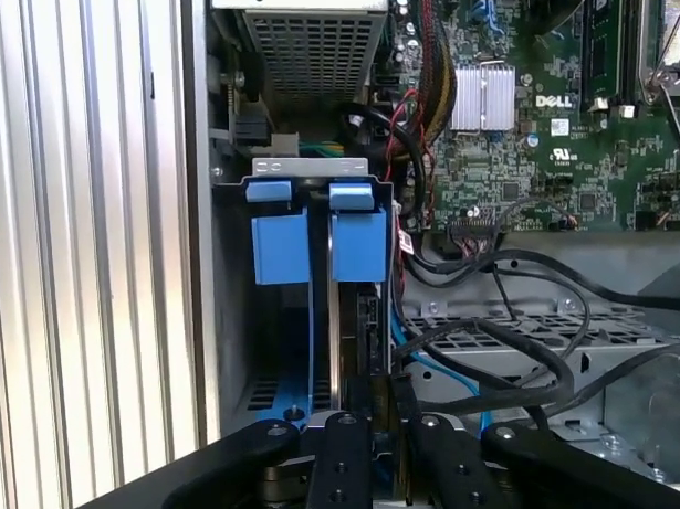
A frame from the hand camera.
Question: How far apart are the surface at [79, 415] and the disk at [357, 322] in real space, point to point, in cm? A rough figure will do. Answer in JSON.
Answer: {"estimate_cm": 26}

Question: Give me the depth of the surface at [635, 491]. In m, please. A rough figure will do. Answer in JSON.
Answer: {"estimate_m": 0.08}

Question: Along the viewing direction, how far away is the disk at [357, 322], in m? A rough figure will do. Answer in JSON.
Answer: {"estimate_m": 0.18}

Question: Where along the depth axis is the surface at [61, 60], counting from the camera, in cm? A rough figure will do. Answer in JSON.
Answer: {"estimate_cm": 30}

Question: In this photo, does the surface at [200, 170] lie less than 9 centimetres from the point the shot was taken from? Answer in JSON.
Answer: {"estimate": false}

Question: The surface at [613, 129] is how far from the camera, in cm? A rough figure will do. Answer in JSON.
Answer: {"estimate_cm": 31}

